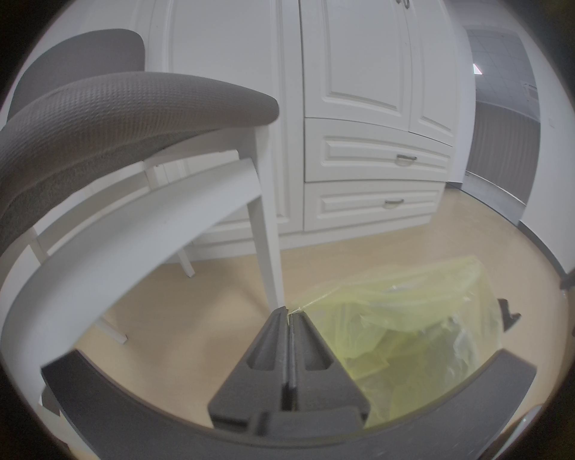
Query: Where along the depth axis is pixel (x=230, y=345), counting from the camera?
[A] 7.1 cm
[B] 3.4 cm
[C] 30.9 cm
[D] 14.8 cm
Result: C
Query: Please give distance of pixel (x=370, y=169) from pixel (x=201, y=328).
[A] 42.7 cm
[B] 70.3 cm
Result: B
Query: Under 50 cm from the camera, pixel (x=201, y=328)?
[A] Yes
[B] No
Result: A
